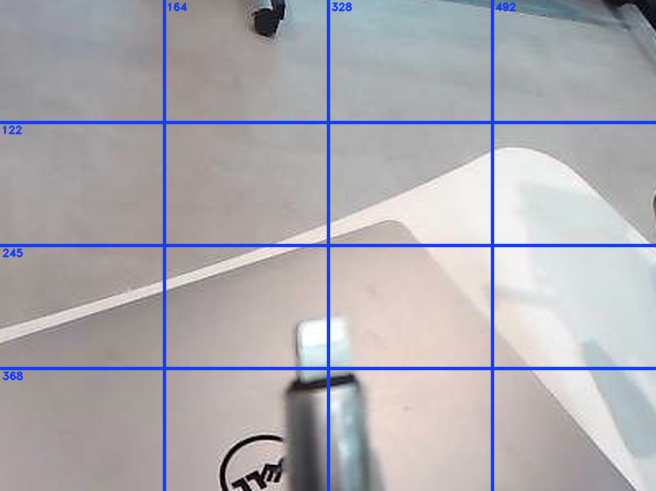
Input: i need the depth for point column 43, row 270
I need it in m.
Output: 1.25 m
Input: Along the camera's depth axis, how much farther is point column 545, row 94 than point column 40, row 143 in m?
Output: 0.54 m
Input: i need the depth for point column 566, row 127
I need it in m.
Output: 1.91 m
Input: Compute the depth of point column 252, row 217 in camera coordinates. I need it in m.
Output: 1.44 m
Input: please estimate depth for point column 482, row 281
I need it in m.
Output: 0.47 m
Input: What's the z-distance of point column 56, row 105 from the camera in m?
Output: 1.53 m
